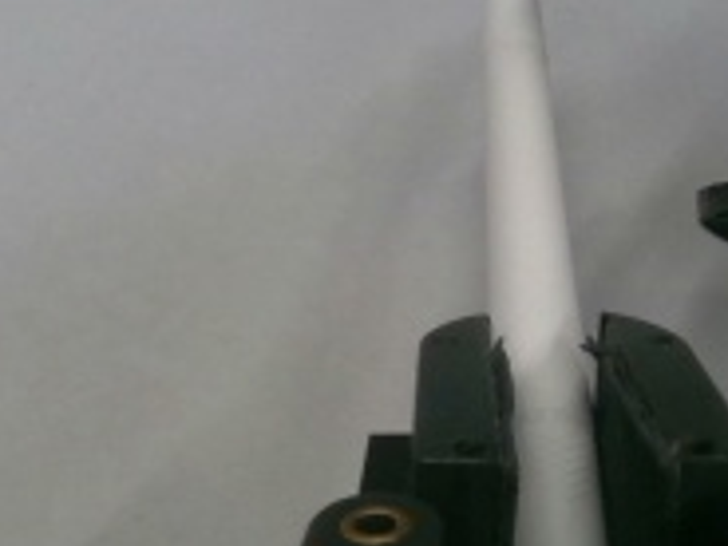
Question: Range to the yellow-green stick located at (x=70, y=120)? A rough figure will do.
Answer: I'd need a view that shows the yellow-green stick, and this one doesn't.

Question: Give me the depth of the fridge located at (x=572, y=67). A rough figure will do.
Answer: The camera can't see the fridge from here.

Question: From the camera's point of view, is the stick located at (x=536, y=342) more than 4 centimetres away?
Answer: Yes

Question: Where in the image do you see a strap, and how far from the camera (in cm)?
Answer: I can't see the strap here.

Question: how far away is pixel (x=591, y=203) from the camera in this shot
A rough figure will do.
Answer: Roughly 20 centimetres.

Question: Which has the larger distance to the camera, pixel (x=524, y=45) or pixel (x=591, y=223)?
Answer: Pixel (x=591, y=223) sits farther back.

